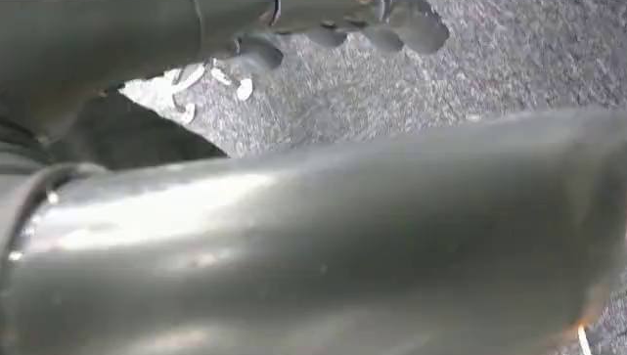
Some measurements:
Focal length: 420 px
Which sits further from the lens, the spot at pixel (469, 91) or the spot at pixel (193, 85)?
[A] the spot at pixel (469, 91) [B] the spot at pixel (193, 85)
=> B
Can you estimate how far the spot at pixel (458, 93) is from the spot at pixel (265, 106)?
[A] 31.6 cm [B] 17.9 cm
=> B
Which is farther away in this picture, the spot at pixel (602, 74) or the spot at pixel (393, 114)?
[A] the spot at pixel (393, 114) [B] the spot at pixel (602, 74)
=> A
Distance of the spot at pixel (265, 106) from the lens?
[A] 40.6 cm [B] 24.9 cm [C] 9.4 cm [D] 15.3 cm
=> A
Straight-line distance, the spot at pixel (401, 122) to the spot at pixel (193, 85)?
[A] 11.0 cm [B] 23.8 cm
=> B
Kindly provide the distance between the spot at pixel (469, 91) and the spot at pixel (602, 74).
[A] 4.2 cm [B] 8.6 cm
=> B
Depth estimate for the spot at pixel (401, 122), please.
[A] 7.6 cm [B] 33.9 cm [C] 16.1 cm [D] 71.5 cm
=> B
